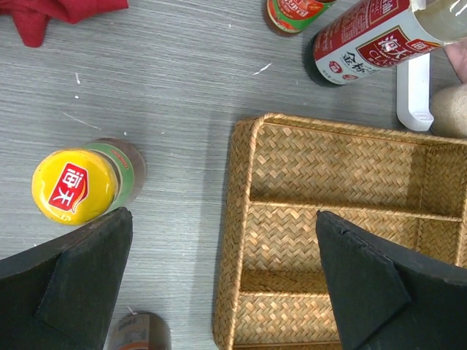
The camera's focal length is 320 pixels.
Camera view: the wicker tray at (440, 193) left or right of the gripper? Right
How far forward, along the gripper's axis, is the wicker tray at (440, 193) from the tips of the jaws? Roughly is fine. 14 centimeters
